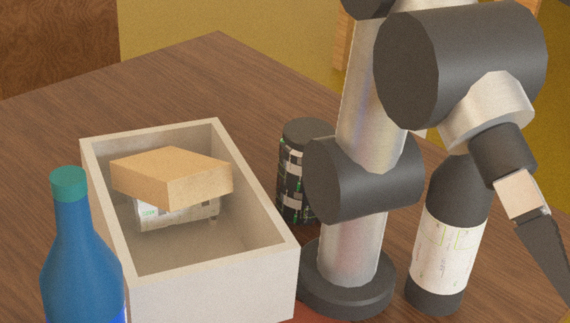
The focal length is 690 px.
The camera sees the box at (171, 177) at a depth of eighty-four centimetres.
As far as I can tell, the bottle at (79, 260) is sixty-one centimetres from the camera.
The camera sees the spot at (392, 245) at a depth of ninety-nine centimetres.
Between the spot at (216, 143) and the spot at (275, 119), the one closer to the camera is the spot at (216, 143).
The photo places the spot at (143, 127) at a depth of one hundred twenty centimetres.
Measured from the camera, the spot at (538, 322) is eighty-nine centimetres away.
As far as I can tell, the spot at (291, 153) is ninety-four centimetres from the camera.
